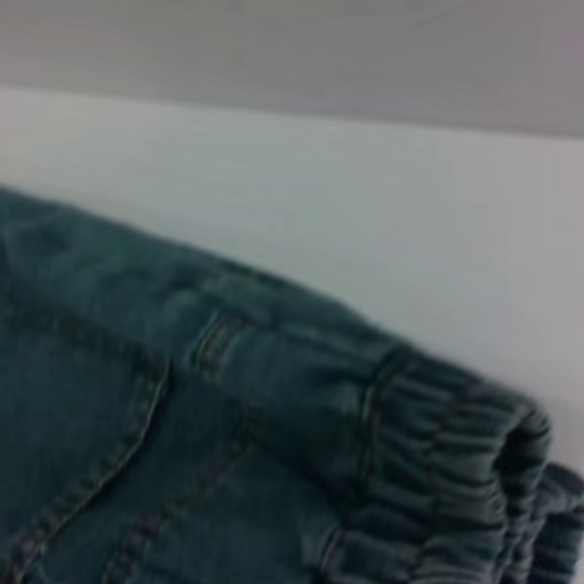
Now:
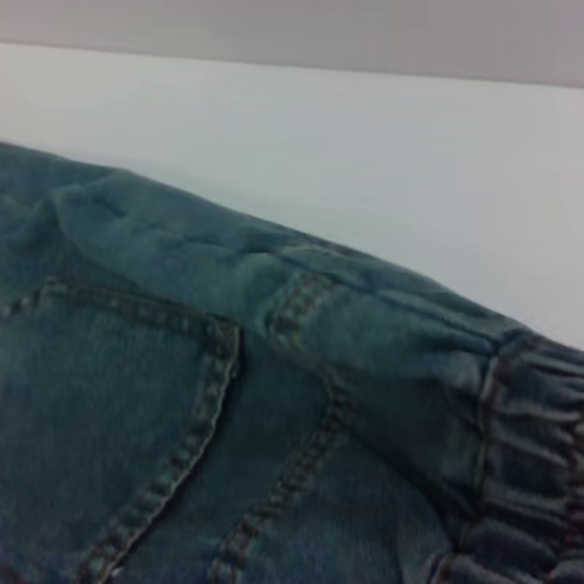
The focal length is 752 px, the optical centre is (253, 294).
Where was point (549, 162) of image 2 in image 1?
[453, 186]
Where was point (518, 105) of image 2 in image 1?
[429, 132]
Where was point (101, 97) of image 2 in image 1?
[57, 122]
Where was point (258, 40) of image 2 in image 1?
[198, 71]
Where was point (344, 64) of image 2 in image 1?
[277, 93]
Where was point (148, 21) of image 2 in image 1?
[98, 53]
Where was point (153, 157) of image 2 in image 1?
[104, 179]
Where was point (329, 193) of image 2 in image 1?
[260, 214]
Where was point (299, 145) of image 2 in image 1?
[235, 168]
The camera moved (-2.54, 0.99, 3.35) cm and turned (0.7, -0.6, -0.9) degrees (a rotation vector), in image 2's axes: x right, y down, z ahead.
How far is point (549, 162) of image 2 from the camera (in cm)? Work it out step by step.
Match in image 1: (453, 186)
Lens distortion: small
Without the rotation = (453, 186) rotated by (-0.7, 0.6, 0.9) degrees = (463, 198)
Disparity in x = 463 - 549 = -86 px
Pixels from centre = 463 - 253 = 210 px
Depth = (focal length * move right - pixels from centre * move ahead) / disparity = (752 * (-2.54) - 210 * 3.35) / (-86) = (-1910.08 - 703.5) / (-86) = -2613.58 / (-86) = 30.4 cm
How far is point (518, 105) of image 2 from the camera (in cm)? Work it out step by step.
Match in image 1: (429, 132)
Lens distortion: small
Without the rotation = (429, 132) rotated by (-0.7, 0.6, 0.9) degrees = (439, 144)
Disparity in x = 439 - 518 = -79 px
Pixels from centre = 439 - 253 = 186 px
Depth = (focal length * move right - pixels from centre * move ahead) / disparity = (752 * (-2.54) - 186 * 3.35) / (-79) = (-1910.08 - 623.1) / (-79) = -2533.18 / (-79) = 32.1 cm
